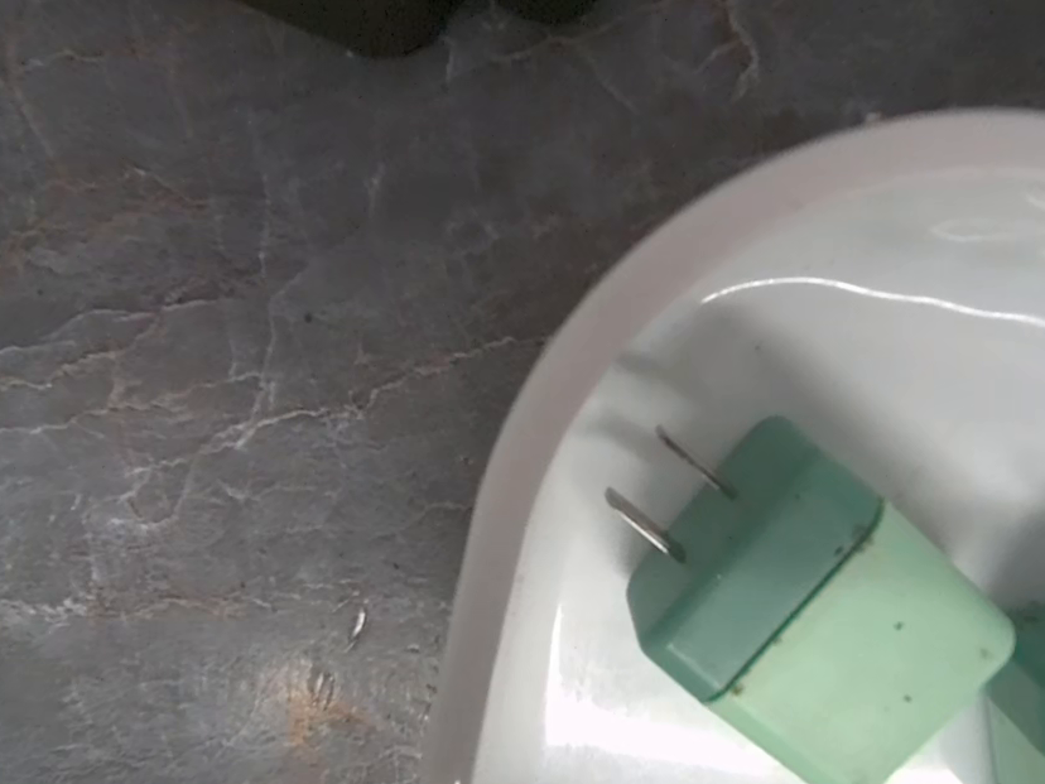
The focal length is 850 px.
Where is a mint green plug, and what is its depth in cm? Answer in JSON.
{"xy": [813, 619], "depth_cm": 13.1}
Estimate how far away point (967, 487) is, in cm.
14.9
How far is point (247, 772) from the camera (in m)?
0.172
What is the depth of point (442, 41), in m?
0.137
